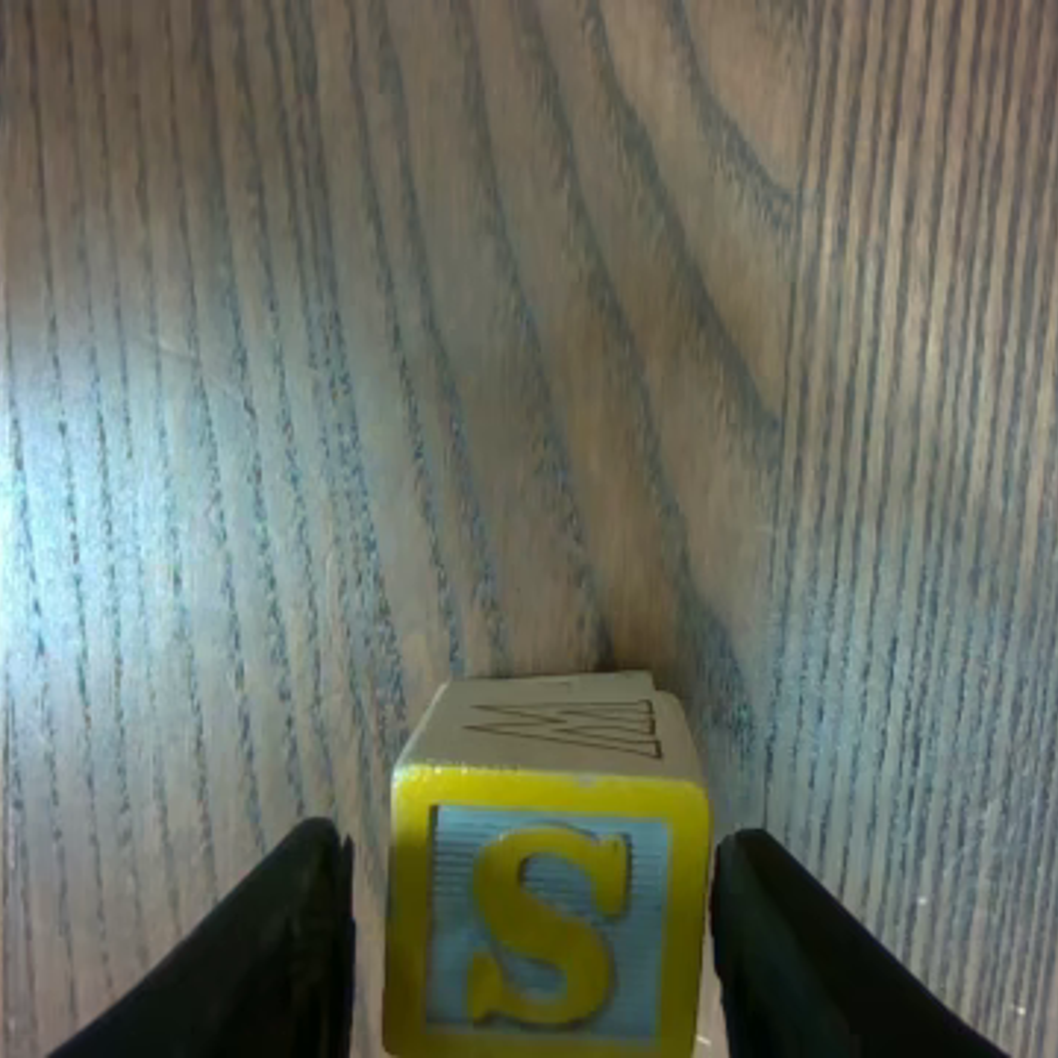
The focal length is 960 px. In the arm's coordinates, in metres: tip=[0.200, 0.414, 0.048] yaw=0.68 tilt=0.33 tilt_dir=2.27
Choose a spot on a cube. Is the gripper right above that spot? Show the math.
Cube: at (551, 806)
Going straight down, the gripper lands at: (556, 875)
Error right in the picture: about 0.000 m
Error up in the picture: about 0.011 m
Picture right, in the arm's axes = (cos(yaw), sin(yaw)) = (cos(0.68), sin(0.68)) = (0.778, 0.629)
Picture up, in the arm's axes = (-sin(yaw), cos(yaw)) = (-0.629, 0.778)
Move = error right * picture right + error up * picture up = 0.000 * (0.778, 0.629) + 0.011 * (-0.629, 0.778) = (-0.007, 0.009) m
Target = tip + move = (0.200, 0.414) + (-0.007, 0.009) = (0.193, 0.423) m
Distance to move = sqrt((-0.007)^2 + 0.009^2) = 0.011 m
Lined up (within 0.02 m)? 0.011 < 0.02, so yes
